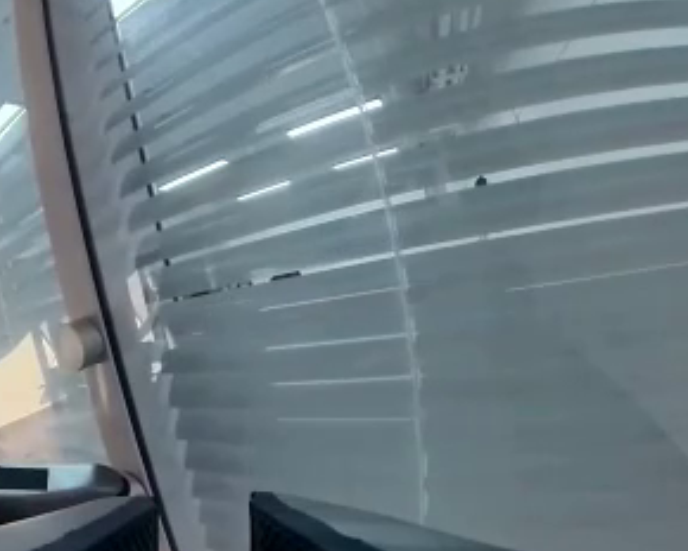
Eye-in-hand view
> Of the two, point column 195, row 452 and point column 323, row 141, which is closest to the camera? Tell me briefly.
Point column 323, row 141, by the look of it.
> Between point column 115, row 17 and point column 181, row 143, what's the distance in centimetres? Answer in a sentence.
It comes to 11.0 cm.
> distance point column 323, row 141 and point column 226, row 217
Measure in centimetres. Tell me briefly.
Looks like 6.1 cm.
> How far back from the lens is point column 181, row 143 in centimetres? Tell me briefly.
18.0 cm from the camera.
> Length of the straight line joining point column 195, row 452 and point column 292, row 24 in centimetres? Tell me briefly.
Straight line: 24.8 cm.
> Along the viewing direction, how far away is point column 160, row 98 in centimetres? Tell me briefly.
18.0 cm or so.
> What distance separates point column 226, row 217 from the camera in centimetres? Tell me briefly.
Somewhere near 18.0 cm.
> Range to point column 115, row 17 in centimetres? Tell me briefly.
Somewhere near 17.8 cm.
